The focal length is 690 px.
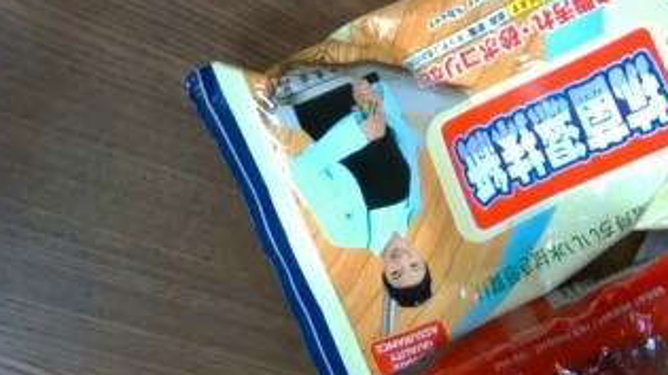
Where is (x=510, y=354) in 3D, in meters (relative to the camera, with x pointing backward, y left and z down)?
(-0.236, -0.062, 0.059)

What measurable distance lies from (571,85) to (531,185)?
0.038 m

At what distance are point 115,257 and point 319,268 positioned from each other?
0.084m

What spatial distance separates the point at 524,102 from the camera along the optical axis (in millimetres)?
246

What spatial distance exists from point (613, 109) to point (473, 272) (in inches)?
2.99

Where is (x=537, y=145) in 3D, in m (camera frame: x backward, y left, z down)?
(-0.247, -0.073, -0.015)

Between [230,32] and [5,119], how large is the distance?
8.8 centimetres

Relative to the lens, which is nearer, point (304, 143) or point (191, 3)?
point (304, 143)

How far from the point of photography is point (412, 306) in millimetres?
246

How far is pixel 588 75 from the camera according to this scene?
24.1 cm

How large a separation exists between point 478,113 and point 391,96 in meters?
0.034

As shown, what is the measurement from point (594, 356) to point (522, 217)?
0.055m

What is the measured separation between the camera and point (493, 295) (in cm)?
24.9

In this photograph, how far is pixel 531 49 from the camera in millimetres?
243

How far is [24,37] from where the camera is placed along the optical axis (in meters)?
0.252

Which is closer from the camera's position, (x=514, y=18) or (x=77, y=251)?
(x=514, y=18)

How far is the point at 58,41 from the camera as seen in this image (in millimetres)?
254

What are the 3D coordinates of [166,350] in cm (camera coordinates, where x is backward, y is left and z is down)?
(-27.9, 6.8, 6.7)

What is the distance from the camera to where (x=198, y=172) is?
0.878 feet

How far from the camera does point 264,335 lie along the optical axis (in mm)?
283

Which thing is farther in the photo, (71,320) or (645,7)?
(71,320)
